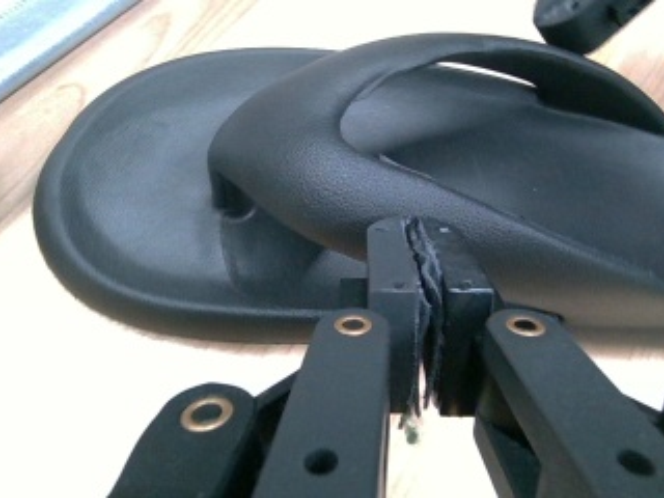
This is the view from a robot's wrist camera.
Of the spot at <164, 227> and the strap @ <399, 189>, the one nearer the lens is the strap @ <399, 189>.
Looking through the camera, the spot at <79, 341> is about 145 mm away.
The range from the camera to the spot at <577, 42> is 132 mm.
The spot at <627, 391> has a depth from the camera of 156 mm.
In this photo, of the spot at <341, 183> and the spot at <171, 306>, the more distant one is the spot at <171, 306>.
The camera sees the spot at <247, 23> at a depth of 205 mm.
